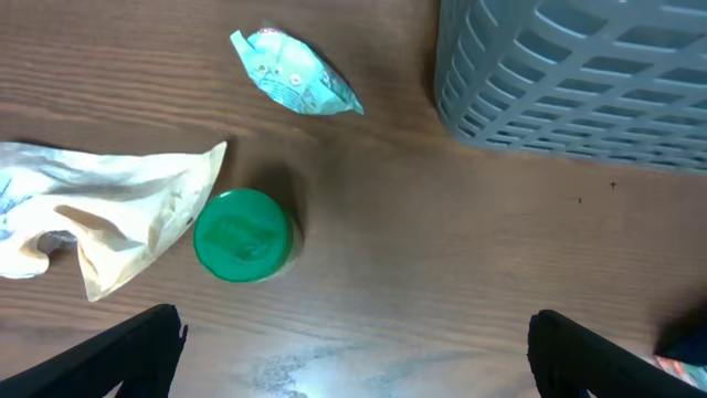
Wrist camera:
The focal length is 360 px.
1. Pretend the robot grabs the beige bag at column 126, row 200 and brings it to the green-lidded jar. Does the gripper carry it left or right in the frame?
Right
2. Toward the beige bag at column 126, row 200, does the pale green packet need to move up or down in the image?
Down
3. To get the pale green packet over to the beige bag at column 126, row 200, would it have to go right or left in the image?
Left
